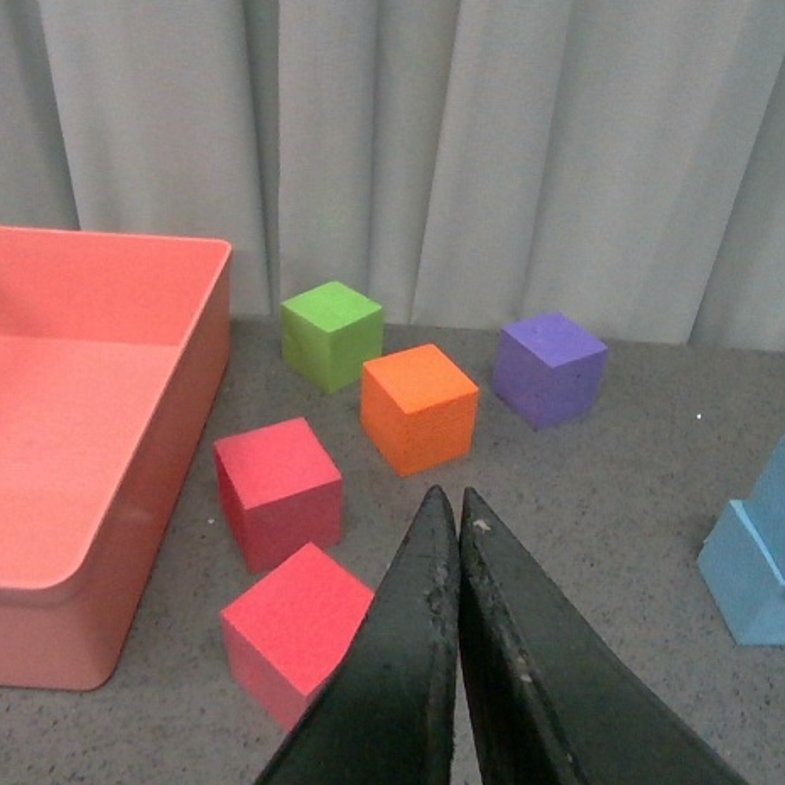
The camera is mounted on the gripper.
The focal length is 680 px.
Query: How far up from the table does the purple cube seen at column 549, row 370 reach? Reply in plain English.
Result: The purple cube seen at column 549, row 370 rises 6.5 cm from the table.
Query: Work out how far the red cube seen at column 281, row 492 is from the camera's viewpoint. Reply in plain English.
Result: Relative to the camera, the red cube seen at column 281, row 492 sits at a depth of 37.4 cm.
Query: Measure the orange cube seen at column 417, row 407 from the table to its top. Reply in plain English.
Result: In this pose, the height of the orange cube seen at column 417, row 407 is 6.2 cm.
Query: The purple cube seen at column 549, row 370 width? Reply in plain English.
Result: A grasp on the purple cube seen at column 549, row 370 requires a jaw opening of about 9.3 cm.
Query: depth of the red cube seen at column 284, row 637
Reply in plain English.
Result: From the lens, the red cube seen at column 284, row 637 is about 30.3 cm away.
